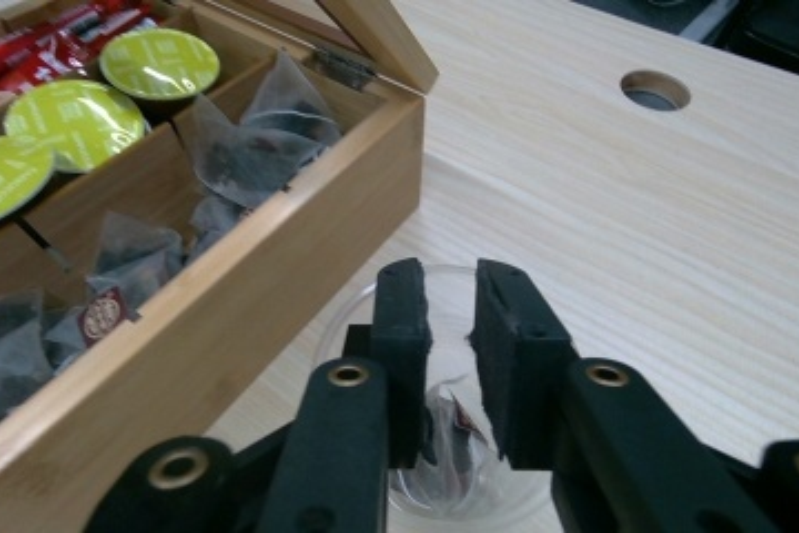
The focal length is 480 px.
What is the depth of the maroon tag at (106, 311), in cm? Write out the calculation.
Physical size ≈ 1.8 cm
Opposite edges: (82, 333), (121, 299)
Size in the image = √((121 − 82)² + (333 − 299)²) = 52 px
Distance = focal length × physical size ÷ size in the image = 480 × 1.8 ÷ 52 = 16.6 cm
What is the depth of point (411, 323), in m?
0.080
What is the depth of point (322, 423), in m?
0.061
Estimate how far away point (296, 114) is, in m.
0.221
